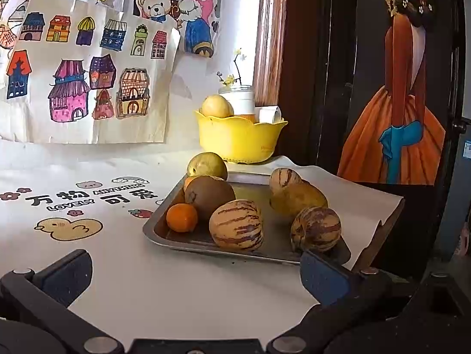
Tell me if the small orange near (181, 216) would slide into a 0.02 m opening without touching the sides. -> no
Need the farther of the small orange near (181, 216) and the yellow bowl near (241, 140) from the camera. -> yellow bowl
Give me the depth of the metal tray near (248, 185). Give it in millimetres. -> 533
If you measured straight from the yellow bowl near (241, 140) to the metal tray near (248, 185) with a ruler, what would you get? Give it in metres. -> 0.148
